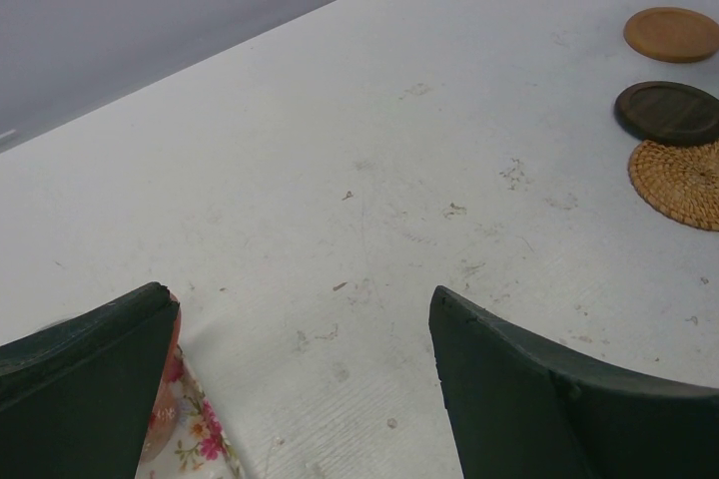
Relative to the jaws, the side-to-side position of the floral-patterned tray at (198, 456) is 2.9 in to the left.
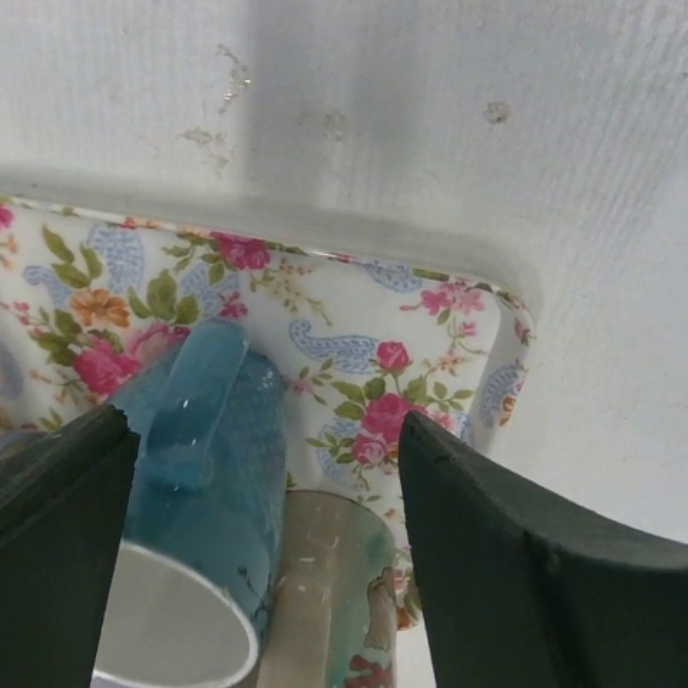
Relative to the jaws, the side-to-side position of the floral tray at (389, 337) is 1.7 in to the right.
